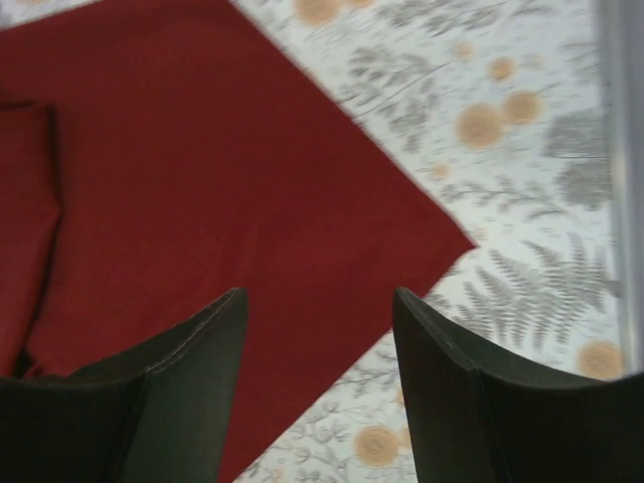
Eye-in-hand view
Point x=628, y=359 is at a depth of 35.2 cm.
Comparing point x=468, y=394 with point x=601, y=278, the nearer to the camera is point x=468, y=394.
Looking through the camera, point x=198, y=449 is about 9.1 cm away.
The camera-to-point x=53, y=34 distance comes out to 35.8 cm.
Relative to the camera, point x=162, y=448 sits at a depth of 7.1 cm.
